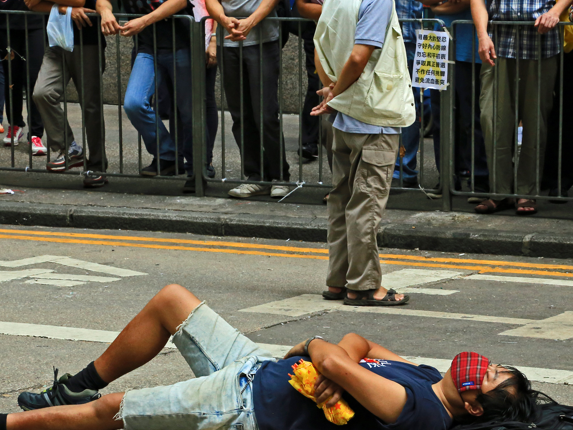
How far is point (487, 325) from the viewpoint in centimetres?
1319

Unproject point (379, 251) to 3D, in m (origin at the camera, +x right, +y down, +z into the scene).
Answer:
(0.66, 0.26, 18.27)

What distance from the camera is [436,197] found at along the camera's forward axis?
19.7 m

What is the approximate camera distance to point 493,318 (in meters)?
13.5

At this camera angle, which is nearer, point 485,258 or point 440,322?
point 440,322

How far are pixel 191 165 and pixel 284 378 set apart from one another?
39.9 ft

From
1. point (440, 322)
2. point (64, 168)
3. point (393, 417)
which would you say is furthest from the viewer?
point (64, 168)

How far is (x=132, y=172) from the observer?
21951 millimetres

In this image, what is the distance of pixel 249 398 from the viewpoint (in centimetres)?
908

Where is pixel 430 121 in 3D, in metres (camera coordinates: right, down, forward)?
(1.38, -0.90, 24.59)

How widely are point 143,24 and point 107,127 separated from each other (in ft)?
24.6

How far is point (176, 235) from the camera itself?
19264mm

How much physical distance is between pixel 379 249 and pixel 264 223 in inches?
40.4

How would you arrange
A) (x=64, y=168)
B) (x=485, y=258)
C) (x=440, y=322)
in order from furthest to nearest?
(x=64, y=168)
(x=485, y=258)
(x=440, y=322)

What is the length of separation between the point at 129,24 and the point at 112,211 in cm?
147

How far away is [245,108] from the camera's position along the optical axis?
2048cm

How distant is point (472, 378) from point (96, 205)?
38.4 feet

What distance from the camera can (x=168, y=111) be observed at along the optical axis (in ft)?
70.2

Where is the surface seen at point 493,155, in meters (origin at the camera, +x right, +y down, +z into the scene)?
(1.53, -0.44, 18.90)

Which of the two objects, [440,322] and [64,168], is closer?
[440,322]

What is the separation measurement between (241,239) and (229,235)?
0.98 ft

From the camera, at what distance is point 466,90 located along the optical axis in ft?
63.7

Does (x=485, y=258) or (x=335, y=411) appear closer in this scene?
(x=335, y=411)
